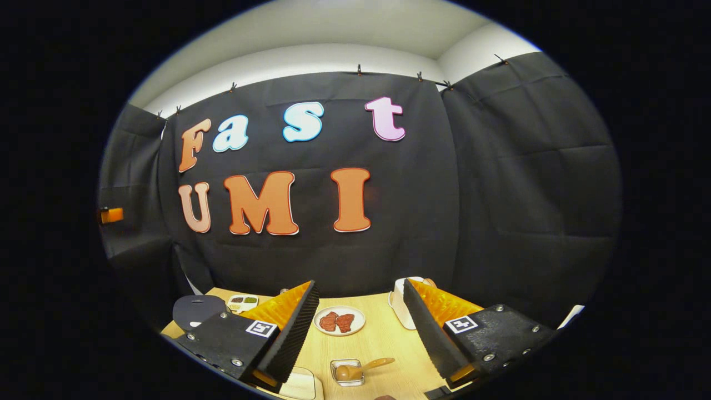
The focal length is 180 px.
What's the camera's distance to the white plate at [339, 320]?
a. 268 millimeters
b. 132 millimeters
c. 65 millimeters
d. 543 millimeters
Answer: d. 543 millimeters
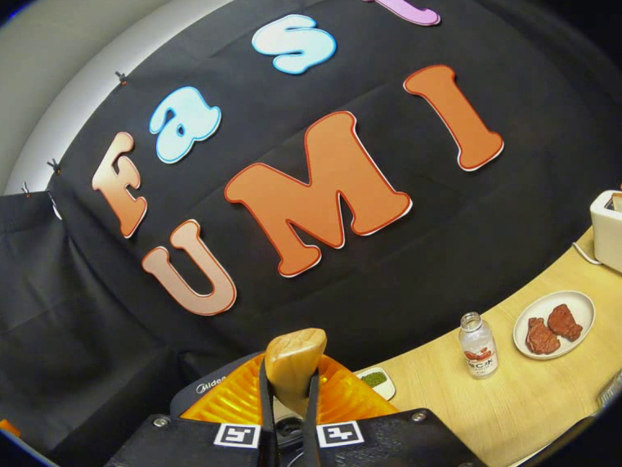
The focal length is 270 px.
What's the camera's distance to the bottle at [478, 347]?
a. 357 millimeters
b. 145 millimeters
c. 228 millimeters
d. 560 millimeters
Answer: a. 357 millimeters
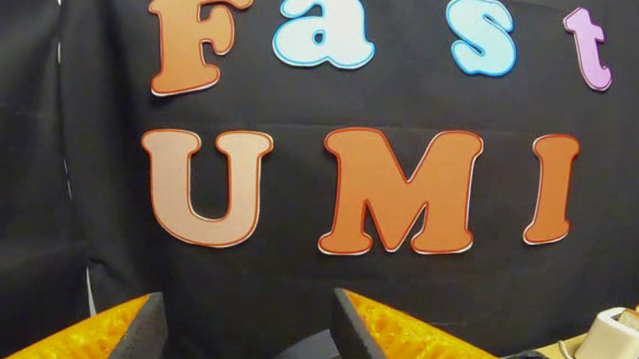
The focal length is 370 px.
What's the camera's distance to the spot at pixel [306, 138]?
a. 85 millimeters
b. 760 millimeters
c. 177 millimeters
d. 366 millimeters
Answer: b. 760 millimeters
